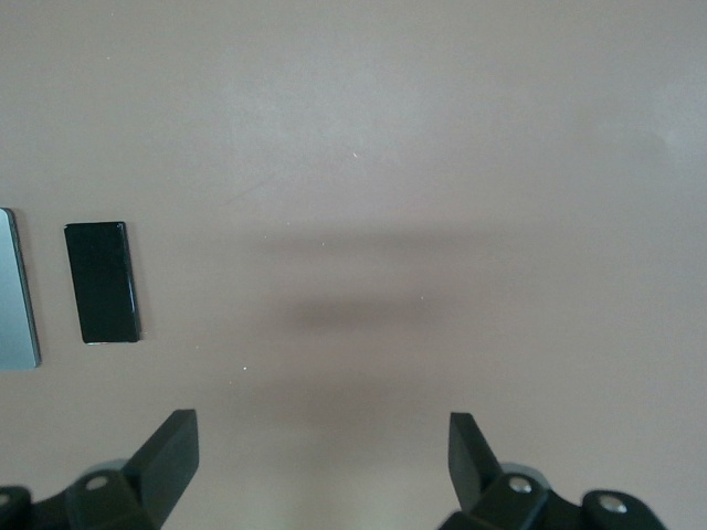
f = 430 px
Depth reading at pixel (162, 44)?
0.492 meters

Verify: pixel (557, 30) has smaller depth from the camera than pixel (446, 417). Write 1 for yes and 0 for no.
1

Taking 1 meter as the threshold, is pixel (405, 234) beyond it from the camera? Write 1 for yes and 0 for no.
0

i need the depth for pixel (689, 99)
0.524 meters

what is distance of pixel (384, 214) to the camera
0.541 meters

